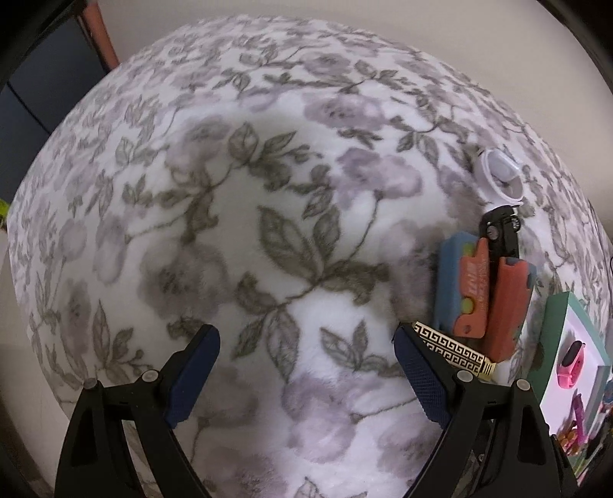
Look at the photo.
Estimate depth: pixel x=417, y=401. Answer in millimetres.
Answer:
123 millimetres.
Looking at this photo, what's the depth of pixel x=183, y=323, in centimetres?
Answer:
13.4 centimetres.
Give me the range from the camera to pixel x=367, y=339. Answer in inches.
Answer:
5.3 inches.
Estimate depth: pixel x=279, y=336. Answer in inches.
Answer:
5.3 inches.
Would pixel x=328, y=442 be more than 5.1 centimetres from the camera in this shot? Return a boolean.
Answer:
True
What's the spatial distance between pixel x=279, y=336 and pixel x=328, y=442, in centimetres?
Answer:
7.8 centimetres.
